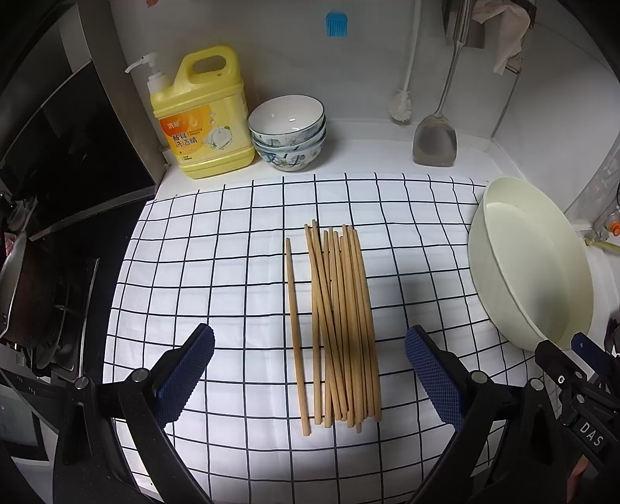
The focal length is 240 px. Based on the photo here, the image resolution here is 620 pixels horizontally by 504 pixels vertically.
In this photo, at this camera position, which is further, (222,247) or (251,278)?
(222,247)

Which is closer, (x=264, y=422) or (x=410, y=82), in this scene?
(x=264, y=422)

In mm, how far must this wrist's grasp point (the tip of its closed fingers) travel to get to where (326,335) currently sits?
127

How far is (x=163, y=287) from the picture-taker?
277 mm

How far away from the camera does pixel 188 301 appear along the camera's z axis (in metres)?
0.270

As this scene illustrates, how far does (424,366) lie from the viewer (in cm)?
8.6

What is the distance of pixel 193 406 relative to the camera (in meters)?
0.207

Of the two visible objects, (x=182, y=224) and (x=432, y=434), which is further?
(x=182, y=224)

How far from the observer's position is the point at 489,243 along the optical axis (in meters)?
0.215

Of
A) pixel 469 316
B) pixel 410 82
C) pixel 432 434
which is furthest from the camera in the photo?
pixel 410 82

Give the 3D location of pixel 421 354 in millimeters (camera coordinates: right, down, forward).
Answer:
(49, 42, 90)

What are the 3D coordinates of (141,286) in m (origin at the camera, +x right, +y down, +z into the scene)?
(-0.237, 0.039, 0.271)

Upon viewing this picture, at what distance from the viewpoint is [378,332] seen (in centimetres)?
24.9

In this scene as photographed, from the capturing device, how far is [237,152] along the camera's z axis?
0.345 meters

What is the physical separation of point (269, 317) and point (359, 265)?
0.408ft

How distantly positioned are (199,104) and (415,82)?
1.186 feet

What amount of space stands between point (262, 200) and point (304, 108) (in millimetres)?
160

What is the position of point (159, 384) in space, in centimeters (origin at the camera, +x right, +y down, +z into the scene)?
(-5.1, 4.3, 6.1)

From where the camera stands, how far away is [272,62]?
0.904ft

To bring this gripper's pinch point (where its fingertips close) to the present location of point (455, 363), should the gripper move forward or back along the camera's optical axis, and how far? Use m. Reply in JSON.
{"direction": "back", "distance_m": 0.058}

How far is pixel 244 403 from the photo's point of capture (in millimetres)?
212

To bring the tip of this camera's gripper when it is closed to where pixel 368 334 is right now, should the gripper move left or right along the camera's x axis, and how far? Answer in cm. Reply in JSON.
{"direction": "right", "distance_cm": 6.5}

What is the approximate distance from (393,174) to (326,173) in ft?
0.346

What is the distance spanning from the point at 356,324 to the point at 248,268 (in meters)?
0.147

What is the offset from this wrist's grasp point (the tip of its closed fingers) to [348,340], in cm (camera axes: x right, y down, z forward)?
(4.2, 5.4, 11.3)

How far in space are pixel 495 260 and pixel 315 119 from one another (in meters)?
0.299

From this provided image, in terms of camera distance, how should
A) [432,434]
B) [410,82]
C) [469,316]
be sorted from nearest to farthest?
[432,434], [469,316], [410,82]
